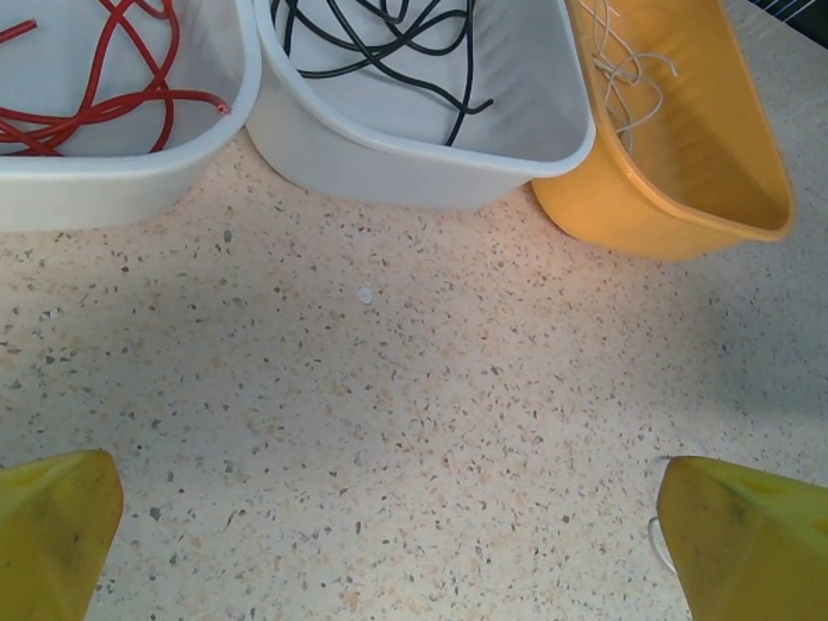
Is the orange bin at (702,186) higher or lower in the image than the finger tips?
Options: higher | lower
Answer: higher
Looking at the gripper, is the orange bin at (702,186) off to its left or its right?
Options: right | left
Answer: right
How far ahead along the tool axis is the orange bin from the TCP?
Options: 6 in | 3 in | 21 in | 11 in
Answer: 11 in
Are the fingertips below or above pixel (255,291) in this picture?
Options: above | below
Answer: below
